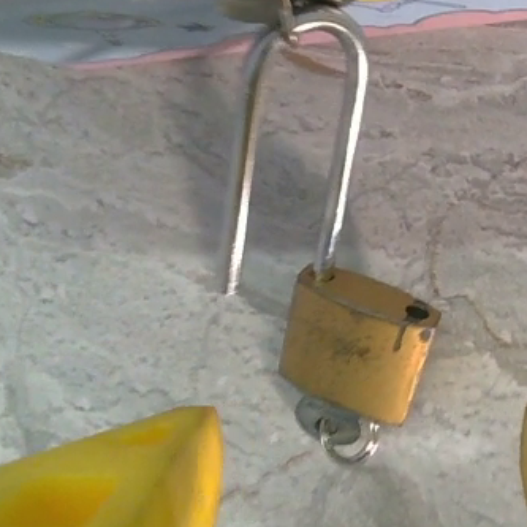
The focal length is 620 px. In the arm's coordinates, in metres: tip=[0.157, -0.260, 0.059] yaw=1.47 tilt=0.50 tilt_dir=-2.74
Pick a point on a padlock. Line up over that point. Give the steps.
Padlock: pixel (358, 363)
Where the gripper would land: (406, 380)
Error right in the image ≈ -0.010 m
Error up in the image ≈ 0.002 m
Image right, in the arm's axes = (cos(yaw), sin(yaw)) = (cos(1.47), sin(1.47)) = (0.101, 0.995)
Image up, in the arm's axes = (-sin(yaw), cos(yaw)) = (-0.995, 0.101)
Move = error right * image right + error up * image up = -0.010 * (0.101, 0.995) + 0.002 * (-0.995, 0.101) = (-0.003, -0.010) m
Target = tip + move = (0.157, -0.260) + (-0.003, -0.010) = (0.154, -0.270) m
Length of the move = sqrt((-0.003)^2 + (-0.010)^2) = 0.010 m
Lined up already (within 0.02 m)? 0.010 < 0.02, so yes
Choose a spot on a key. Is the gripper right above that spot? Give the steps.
Key: pixel (342, 431)
Where the gripper would land: (406, 380)
Error right in the image ≈ -0.018 m
Error up in the image ≈ -0.018 m
Image right, in the arm's axes = (cos(yaw), sin(yaw)) = (cos(1.47), sin(1.47)) = (0.101, 0.995)
Image up, in the arm's axes = (-sin(yaw), cos(yaw)) = (-0.995, 0.101)
Move = error right * image right + error up * image up = -0.018 * (0.101, 0.995) + (-0.018) * (-0.995, 0.101) = (0.016, -0.020) m
Target = tip + move = (0.157, -0.260) + (0.016, -0.020) = (0.173, -0.280) m
Length of the move = sqrt(0.016^2 + (-0.020)^2) = 0.026 m
Lined up (within 0.02 m)? 0.026 >= 0.02, so no
